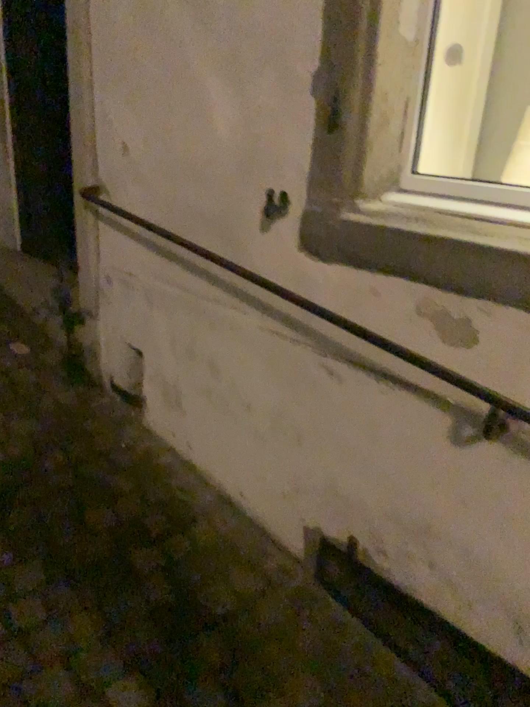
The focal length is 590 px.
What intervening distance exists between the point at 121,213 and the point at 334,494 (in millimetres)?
1199

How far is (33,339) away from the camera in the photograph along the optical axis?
2400 millimetres

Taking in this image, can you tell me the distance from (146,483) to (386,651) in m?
0.87

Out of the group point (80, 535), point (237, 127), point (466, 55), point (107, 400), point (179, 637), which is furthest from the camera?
point (107, 400)

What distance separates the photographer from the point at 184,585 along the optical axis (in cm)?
157

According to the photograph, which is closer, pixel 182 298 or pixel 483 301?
pixel 483 301

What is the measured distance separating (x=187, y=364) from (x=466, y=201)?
0.98 m

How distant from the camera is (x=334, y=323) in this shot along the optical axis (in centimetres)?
144

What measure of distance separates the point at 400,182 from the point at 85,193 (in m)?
1.24

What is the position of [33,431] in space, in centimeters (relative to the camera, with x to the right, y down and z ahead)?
(-80, 29, 205)

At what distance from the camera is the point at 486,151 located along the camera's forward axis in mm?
2021

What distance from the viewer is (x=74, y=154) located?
7.19ft

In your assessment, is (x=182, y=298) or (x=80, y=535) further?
(x=182, y=298)

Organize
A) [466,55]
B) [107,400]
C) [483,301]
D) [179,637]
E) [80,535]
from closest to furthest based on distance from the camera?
[483,301]
[179,637]
[80,535]
[466,55]
[107,400]

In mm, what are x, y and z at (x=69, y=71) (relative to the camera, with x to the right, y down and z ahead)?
(-699, -982, 2125)

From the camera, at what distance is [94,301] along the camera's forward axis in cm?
233

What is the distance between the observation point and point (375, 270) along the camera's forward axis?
1343mm

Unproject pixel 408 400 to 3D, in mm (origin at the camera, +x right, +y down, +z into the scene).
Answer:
(323, 122, 1322)

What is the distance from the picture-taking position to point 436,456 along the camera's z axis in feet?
4.24

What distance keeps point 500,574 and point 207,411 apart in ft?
3.19

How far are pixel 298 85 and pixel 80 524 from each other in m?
1.33

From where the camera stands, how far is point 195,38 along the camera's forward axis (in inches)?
63.3

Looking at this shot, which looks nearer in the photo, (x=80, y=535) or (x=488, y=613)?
(x=488, y=613)
